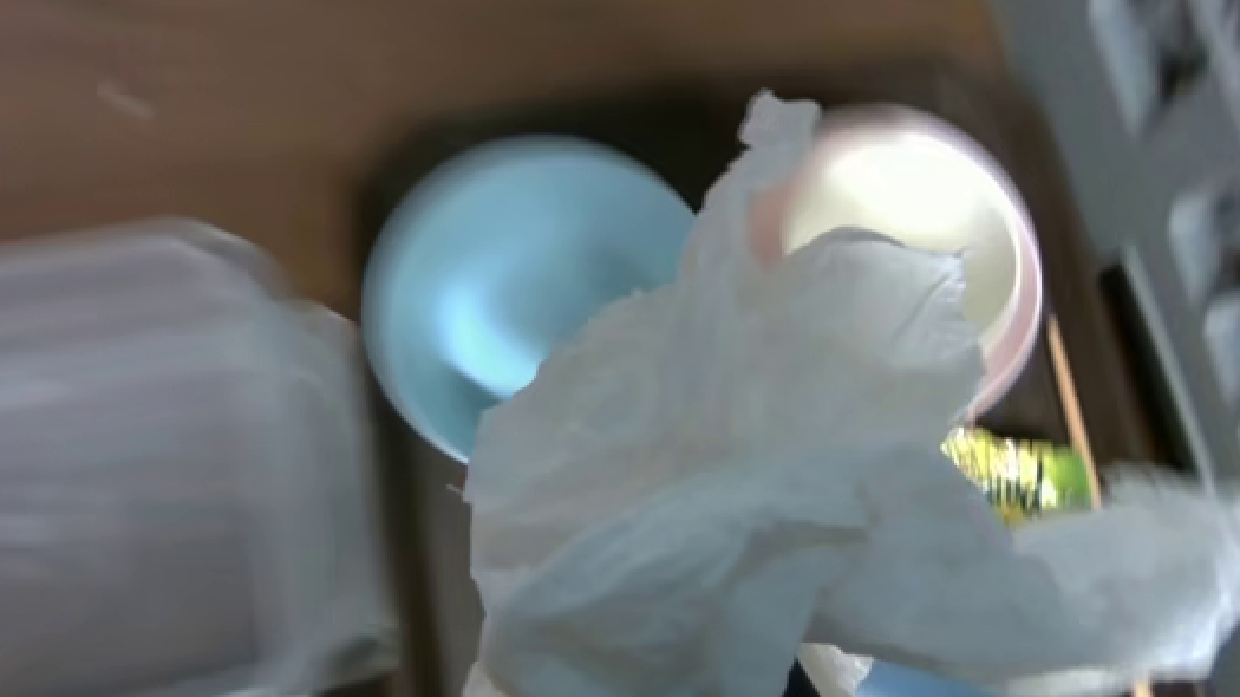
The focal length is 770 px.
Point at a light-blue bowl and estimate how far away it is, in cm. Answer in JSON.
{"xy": [516, 277], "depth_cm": 31.1}
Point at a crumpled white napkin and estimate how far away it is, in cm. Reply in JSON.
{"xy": [773, 464], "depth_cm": 8.3}
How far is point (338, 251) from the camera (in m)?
0.314
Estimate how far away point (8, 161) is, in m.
0.309
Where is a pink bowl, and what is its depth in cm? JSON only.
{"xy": [986, 253], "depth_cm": 24.7}
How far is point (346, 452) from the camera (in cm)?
29.3
